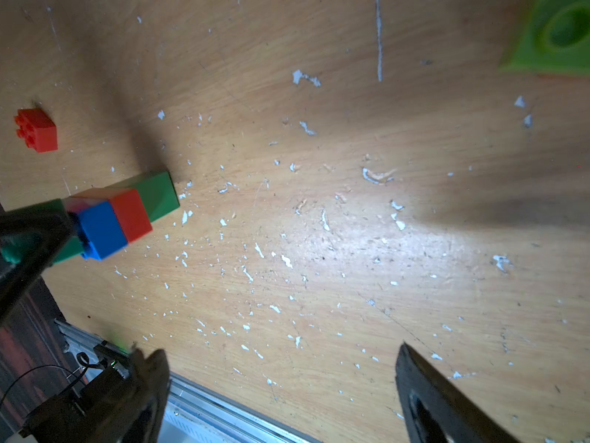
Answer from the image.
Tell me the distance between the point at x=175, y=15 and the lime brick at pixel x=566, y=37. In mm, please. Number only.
181

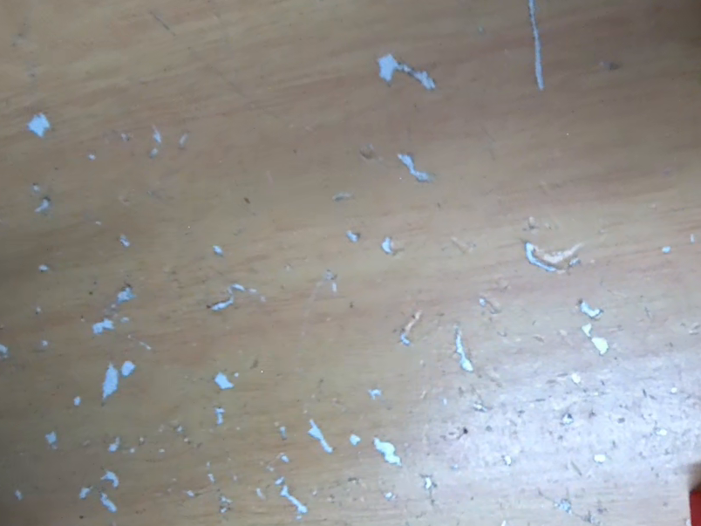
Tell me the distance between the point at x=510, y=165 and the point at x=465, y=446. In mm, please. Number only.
86

